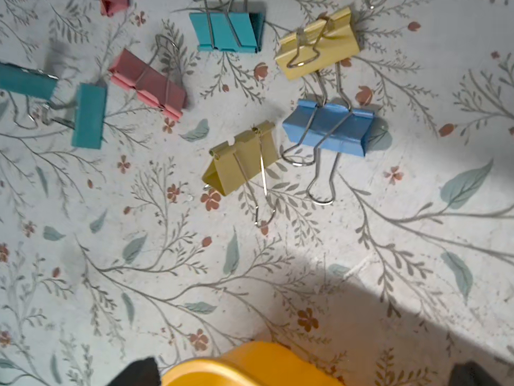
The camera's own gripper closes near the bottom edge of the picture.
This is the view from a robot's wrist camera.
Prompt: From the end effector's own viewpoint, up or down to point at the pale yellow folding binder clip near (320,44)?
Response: up

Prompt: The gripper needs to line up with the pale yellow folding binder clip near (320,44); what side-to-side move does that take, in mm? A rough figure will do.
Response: right by 7

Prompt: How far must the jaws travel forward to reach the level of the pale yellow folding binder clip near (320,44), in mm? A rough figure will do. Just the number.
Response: 170

